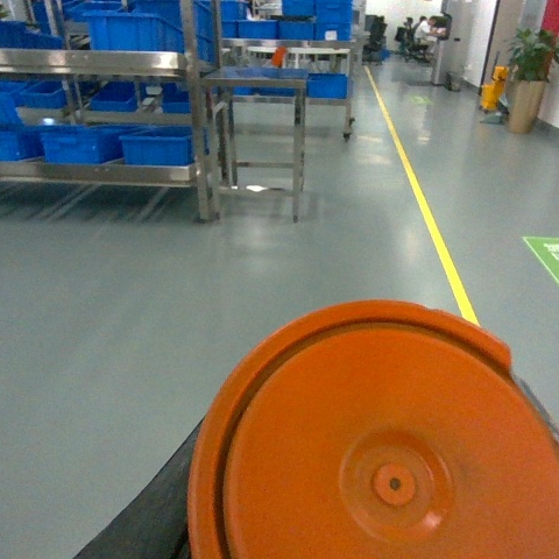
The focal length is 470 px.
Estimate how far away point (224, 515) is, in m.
0.07
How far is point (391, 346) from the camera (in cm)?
7.1
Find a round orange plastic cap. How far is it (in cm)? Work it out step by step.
Location: (374, 433)
Endpoints: (202, 430), (549, 430)
Size in pixels = 549 - 202 = 347 px
Real size: about 5.3 cm
Depth = focal length * real size / size in pixels = 470 * 5.3 / 347 = 7.2 cm
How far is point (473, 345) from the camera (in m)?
0.07
